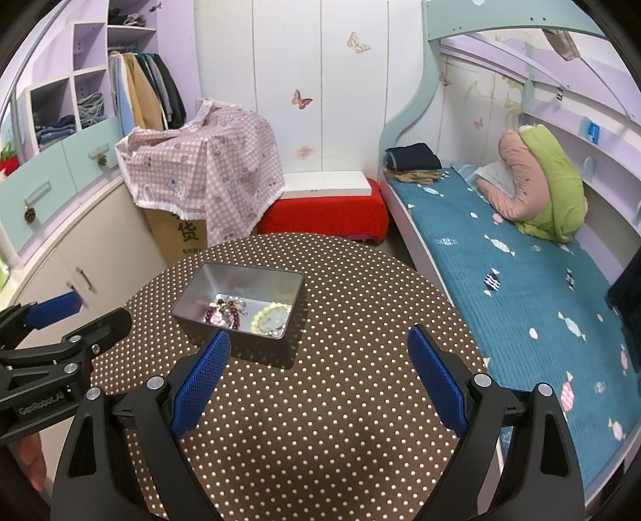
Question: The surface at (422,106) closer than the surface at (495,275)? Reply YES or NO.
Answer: NO

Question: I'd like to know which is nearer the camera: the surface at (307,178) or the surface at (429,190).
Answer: the surface at (429,190)

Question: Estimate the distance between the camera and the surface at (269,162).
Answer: ~133 cm

